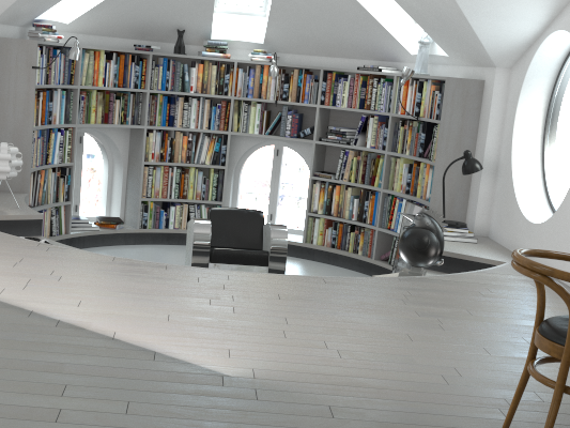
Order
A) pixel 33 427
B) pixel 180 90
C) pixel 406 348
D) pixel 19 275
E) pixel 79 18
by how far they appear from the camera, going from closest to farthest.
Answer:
pixel 33 427 → pixel 406 348 → pixel 19 275 → pixel 79 18 → pixel 180 90

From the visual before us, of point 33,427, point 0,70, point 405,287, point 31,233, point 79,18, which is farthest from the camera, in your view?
point 79,18

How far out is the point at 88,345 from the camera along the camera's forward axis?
4200 millimetres

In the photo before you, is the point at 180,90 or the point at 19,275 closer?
the point at 19,275

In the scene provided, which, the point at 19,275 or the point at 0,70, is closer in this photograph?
the point at 19,275

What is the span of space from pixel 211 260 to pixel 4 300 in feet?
11.1

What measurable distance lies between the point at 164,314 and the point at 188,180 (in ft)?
18.1

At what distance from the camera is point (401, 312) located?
5.43 m

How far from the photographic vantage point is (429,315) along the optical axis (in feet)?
17.9

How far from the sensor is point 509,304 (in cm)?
594

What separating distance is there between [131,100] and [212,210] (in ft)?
6.52

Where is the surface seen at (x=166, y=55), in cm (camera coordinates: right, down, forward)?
(-125, -167, 992)

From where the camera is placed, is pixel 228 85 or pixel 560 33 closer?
pixel 560 33

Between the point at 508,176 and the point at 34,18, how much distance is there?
4.50 m

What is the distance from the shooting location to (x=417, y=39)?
9524 mm

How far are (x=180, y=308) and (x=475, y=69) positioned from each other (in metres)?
4.87

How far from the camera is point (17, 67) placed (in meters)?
8.26

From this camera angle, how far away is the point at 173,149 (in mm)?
10156

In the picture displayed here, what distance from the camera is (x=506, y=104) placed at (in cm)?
841

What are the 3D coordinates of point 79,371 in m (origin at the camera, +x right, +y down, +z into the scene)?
(-0.84, 0.65, 3.83)

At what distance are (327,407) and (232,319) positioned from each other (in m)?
1.25

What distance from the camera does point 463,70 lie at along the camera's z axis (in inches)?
358

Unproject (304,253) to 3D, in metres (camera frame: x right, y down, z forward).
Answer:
(0.20, 0.42, 10.29)
